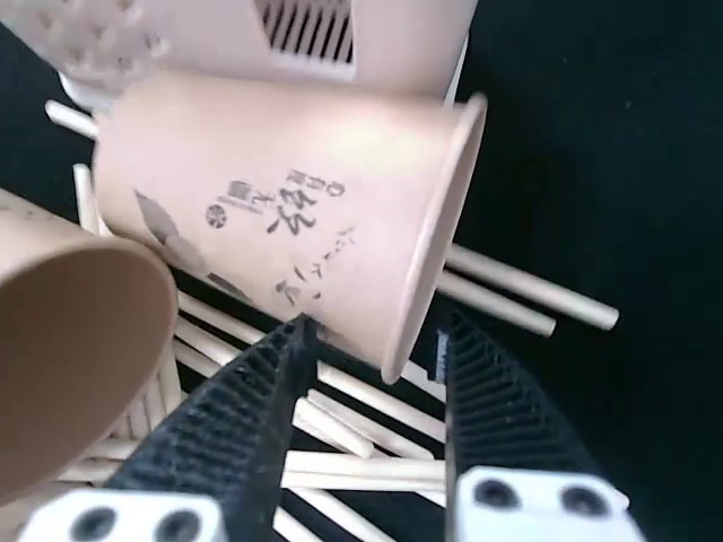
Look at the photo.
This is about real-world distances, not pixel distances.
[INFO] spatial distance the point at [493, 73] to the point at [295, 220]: 105 mm
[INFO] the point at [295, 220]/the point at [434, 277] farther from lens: The point at [434, 277]
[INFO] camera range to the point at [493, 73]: 186 mm
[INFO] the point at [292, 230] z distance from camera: 127 mm
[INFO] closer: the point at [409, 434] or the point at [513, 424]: The point at [513, 424]
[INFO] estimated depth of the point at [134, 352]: 168 mm
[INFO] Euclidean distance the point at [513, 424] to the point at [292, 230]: 67 mm
